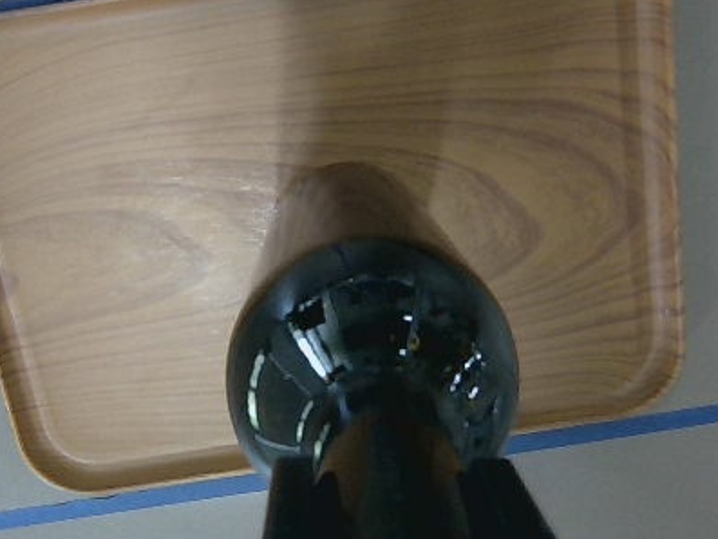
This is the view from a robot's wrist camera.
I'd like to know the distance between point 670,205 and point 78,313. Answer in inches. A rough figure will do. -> Approx. 11 inches.
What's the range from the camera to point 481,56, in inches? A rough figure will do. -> Approx. 14 inches.
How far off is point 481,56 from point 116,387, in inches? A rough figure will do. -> Approx. 9 inches.
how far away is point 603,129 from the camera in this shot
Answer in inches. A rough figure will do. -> Approx. 14 inches.
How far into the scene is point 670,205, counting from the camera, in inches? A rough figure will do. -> Approx. 15 inches.
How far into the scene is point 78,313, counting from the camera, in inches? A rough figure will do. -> Approx. 15 inches.
